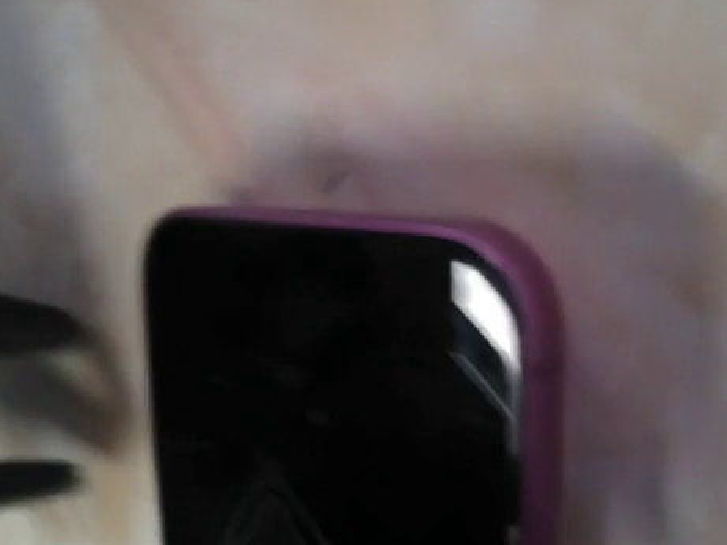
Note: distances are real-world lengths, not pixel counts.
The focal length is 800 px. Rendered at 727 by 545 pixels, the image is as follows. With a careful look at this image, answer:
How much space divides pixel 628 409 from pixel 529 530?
0.022 meters

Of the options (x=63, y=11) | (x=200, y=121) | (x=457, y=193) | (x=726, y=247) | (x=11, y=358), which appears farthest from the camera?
(x=11, y=358)

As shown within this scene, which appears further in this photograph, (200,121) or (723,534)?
(200,121)

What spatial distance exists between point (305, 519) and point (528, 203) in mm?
50

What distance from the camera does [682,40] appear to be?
0.087 meters

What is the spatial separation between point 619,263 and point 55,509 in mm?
144

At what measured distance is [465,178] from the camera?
0.106 metres

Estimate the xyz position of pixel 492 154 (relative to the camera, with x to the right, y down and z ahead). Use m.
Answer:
(0.017, -0.015, 0.104)

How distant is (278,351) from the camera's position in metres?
0.101

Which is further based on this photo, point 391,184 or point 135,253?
point 135,253

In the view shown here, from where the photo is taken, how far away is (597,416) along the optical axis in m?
0.098

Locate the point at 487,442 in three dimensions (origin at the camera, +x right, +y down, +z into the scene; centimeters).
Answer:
(1.3, 1.8, 8.3)

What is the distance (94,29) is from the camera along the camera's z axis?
0.503ft

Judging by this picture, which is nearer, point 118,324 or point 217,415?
point 217,415

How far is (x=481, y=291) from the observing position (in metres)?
0.081

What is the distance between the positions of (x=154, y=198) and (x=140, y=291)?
18 millimetres

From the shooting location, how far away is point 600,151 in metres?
0.095

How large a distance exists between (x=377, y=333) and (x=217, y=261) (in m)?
0.029

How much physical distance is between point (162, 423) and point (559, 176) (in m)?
0.069

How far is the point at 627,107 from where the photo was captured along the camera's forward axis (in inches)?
3.63

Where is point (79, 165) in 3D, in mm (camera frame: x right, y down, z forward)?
(-58, -22, 159)

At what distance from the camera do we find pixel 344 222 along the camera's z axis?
9.2 centimetres

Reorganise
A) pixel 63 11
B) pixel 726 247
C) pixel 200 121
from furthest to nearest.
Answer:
pixel 63 11, pixel 200 121, pixel 726 247
